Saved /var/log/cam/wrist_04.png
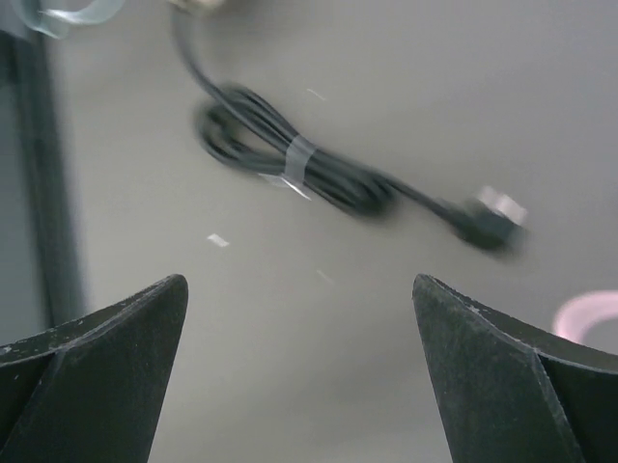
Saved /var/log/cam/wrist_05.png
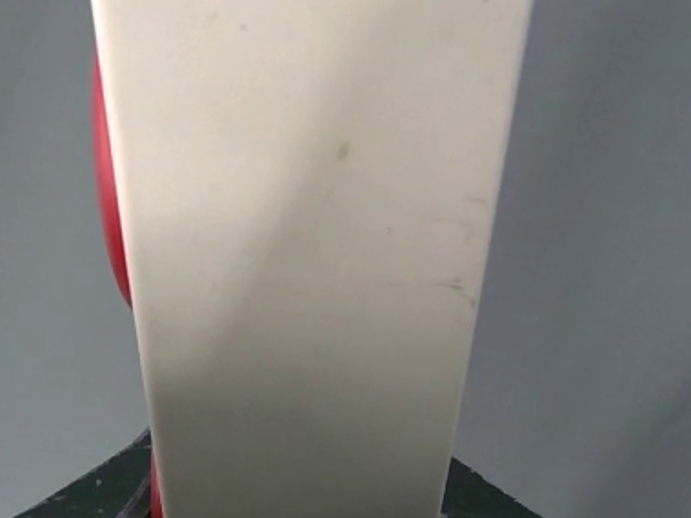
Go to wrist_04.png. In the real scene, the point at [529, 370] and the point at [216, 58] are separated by 34 centimetres, point to point.
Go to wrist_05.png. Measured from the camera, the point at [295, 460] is 7 centimetres away.
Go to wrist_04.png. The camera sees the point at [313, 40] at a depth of 32 centimetres.
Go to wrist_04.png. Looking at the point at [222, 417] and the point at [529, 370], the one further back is the point at [222, 417].
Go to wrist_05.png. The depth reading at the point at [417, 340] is 7 centimetres.
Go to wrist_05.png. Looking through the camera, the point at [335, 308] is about 6 centimetres away.
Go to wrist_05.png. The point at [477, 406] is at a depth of 23 centimetres.
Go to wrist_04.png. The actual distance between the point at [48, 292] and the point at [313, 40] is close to 31 centimetres.
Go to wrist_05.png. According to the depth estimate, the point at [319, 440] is 7 centimetres from the camera.
